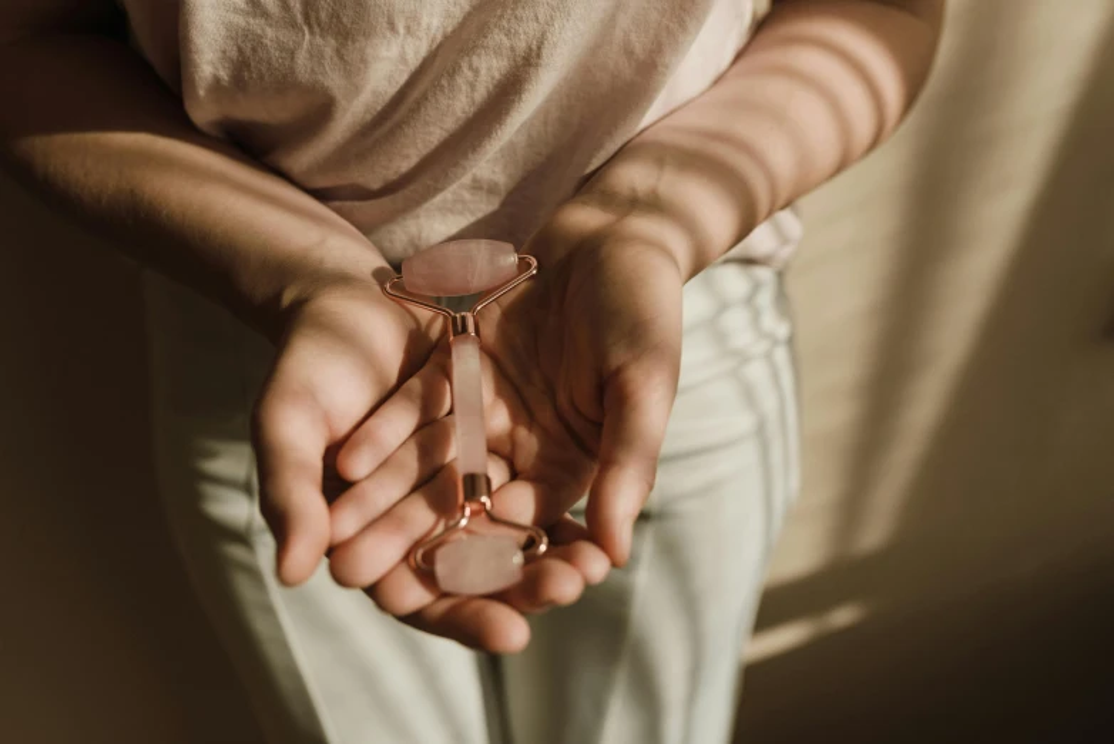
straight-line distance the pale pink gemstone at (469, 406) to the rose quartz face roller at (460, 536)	4.8 centimetres
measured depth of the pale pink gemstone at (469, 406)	52.7 centimetres
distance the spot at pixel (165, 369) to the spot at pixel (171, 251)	6.0 centimetres
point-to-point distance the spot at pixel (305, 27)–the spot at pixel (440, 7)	5.2 centimetres
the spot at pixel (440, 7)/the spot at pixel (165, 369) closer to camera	the spot at pixel (440, 7)
